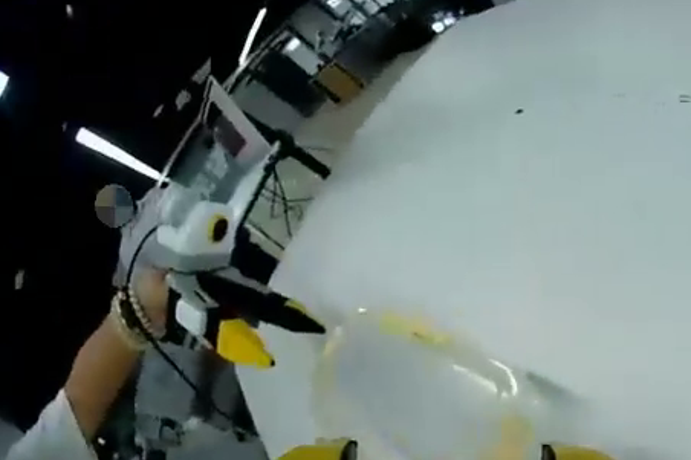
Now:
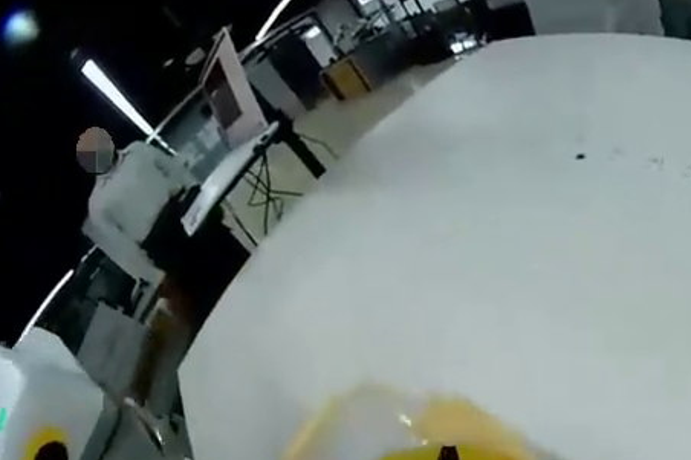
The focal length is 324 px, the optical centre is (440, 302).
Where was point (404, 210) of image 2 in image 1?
[394, 188]
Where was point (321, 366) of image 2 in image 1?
[348, 319]
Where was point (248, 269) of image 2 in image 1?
[281, 269]
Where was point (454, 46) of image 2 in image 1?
[435, 26]
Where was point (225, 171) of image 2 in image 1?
[244, 192]
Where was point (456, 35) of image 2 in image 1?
[434, 16]
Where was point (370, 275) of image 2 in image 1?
[375, 244]
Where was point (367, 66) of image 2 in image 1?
[355, 64]
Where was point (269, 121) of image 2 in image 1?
[271, 142]
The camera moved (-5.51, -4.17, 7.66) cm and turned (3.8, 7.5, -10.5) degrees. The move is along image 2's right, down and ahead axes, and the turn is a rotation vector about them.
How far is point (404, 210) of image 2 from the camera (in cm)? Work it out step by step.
In image 1: (394, 188)
Lens distortion: small
Without the rotation = (394, 188) rotated by (-3.8, -7.5, 10.5) degrees = (371, 199)
Parallax in x = 371 - 404 = -33 px
Pixels from centre = 371 - 440 = -69 px
Depth = (focal length × move right - pixels from centre × move ahead) / parallax = (324 × (-5.51) - (-69) × 7.66) / (-33) = (-1785.24 - (-528.54)) / (-33) = -1256.7 / (-33) = 38.1 cm
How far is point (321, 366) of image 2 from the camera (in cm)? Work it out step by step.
In image 1: (348, 319)
Lens distortion: too large to triangulate
Depth ≈ 30.3 cm
